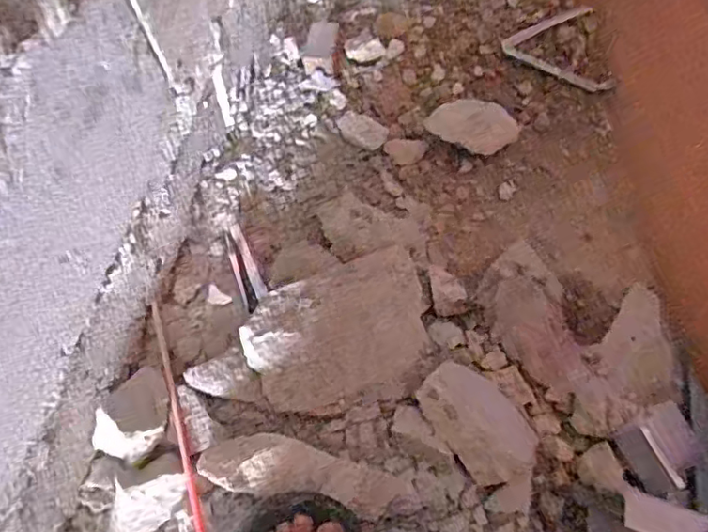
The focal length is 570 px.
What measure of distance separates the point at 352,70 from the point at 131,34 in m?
0.376

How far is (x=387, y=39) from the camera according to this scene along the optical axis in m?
0.793

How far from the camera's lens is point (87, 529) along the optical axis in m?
0.568

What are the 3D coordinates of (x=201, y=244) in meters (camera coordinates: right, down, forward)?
(-0.183, -0.025, 0.686)

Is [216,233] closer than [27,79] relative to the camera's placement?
No

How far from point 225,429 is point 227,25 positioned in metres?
0.427

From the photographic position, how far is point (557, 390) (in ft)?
1.971

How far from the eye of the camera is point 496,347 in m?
0.621

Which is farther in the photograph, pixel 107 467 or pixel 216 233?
pixel 216 233

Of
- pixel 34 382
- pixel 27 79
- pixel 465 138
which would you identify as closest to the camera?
pixel 27 79

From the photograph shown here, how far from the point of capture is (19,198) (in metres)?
0.376

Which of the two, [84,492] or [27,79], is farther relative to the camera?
[84,492]

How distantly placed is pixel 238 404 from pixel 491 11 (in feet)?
2.062

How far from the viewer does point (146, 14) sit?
468 millimetres

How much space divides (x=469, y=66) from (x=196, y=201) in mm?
408

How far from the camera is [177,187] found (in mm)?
606

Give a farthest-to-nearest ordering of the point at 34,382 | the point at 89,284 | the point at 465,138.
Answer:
the point at 465,138 → the point at 89,284 → the point at 34,382

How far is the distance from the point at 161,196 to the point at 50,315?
0.576ft

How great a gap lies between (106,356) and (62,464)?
0.102m

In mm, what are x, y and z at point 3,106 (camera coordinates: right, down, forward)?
(-212, -96, 346)

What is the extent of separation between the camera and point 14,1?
0.333 m

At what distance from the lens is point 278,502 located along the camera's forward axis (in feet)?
1.663

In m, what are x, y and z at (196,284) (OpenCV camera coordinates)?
(-0.180, 0.021, 0.655)
